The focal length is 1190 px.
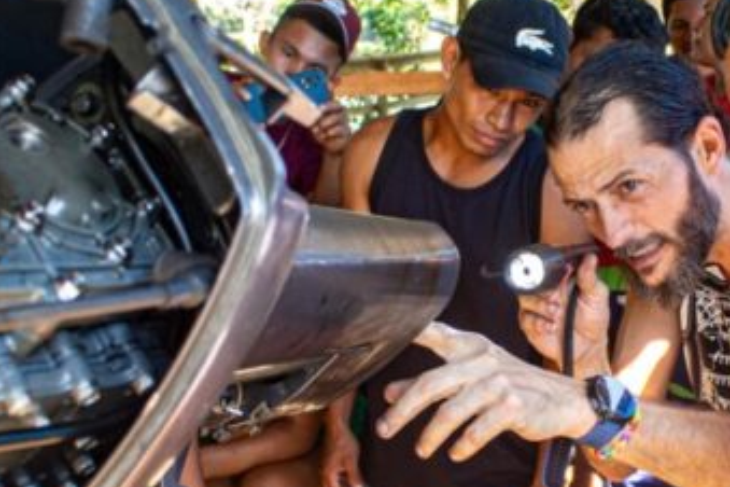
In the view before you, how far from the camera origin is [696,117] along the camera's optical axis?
2.38 meters

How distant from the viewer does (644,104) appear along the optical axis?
92.0 inches

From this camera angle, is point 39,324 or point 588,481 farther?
point 588,481

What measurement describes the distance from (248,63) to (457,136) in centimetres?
203

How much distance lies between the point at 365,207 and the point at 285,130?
0.62 meters

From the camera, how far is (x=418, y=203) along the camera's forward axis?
3.00 metres

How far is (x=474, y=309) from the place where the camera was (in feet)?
9.55

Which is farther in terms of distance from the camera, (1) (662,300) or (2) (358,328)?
(1) (662,300)

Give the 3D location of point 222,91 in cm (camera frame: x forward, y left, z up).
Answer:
(94, 11, 12)

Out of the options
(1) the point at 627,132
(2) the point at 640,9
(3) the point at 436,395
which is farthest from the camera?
(2) the point at 640,9

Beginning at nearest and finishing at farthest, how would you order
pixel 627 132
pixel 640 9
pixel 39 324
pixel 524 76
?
pixel 39 324 → pixel 627 132 → pixel 524 76 → pixel 640 9

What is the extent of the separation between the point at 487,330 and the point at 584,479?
0.63 metres

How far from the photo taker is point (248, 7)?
698 inches

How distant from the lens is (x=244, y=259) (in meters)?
0.89

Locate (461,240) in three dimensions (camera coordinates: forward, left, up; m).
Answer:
(2.96, -0.24, 0.01)

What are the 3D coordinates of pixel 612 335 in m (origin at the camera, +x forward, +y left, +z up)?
(2.68, -0.57, -0.21)

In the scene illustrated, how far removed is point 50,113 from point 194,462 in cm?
183

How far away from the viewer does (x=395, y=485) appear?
3.04 m

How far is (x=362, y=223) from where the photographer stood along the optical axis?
4.17 ft

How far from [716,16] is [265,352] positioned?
840mm

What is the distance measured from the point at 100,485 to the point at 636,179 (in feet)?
5.29

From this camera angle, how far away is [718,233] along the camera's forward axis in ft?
7.55

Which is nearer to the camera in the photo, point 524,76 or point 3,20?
point 3,20
